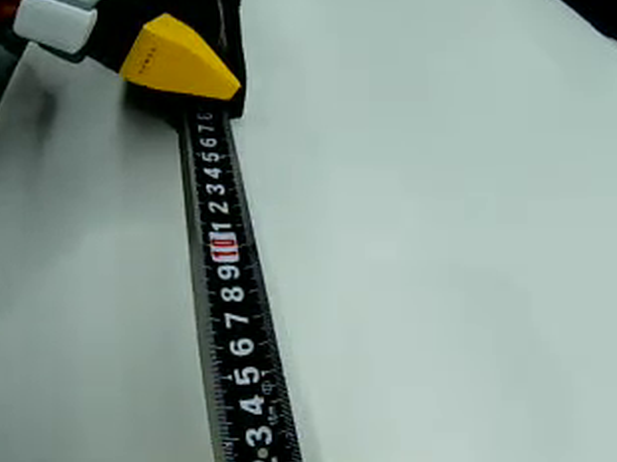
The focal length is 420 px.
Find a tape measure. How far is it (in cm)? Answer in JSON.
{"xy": [248, 407], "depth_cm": 11.9}
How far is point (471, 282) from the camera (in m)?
0.160
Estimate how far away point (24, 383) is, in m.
0.146
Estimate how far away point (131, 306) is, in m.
0.161
